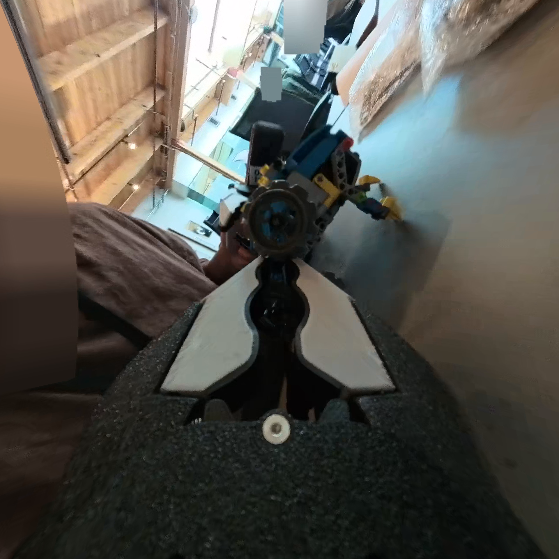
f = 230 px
Q: How much extra depth does the model seen at (326, 169) have over the grey toothed wheel seen at (278, 220), in centimeters?
A: around 6.5 cm
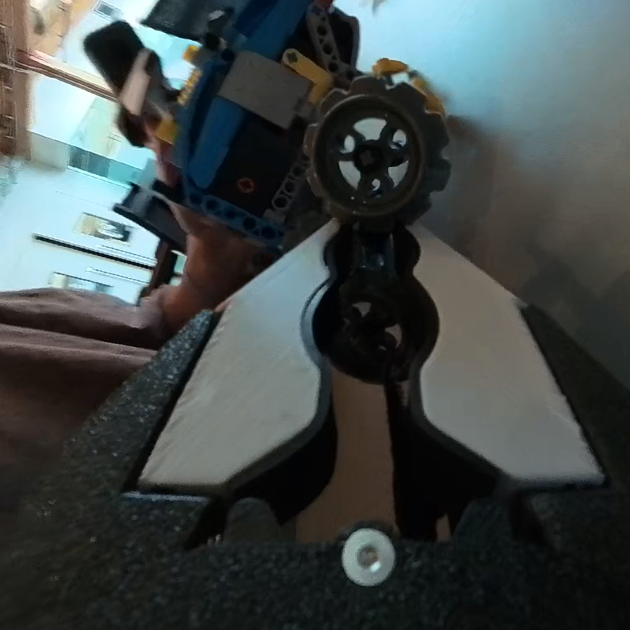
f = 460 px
Q: How much extra depth does the toothed wheel seen at (378, 156) have over the spot at pixel (498, 362), in centimeters?
A: around 3.8 cm
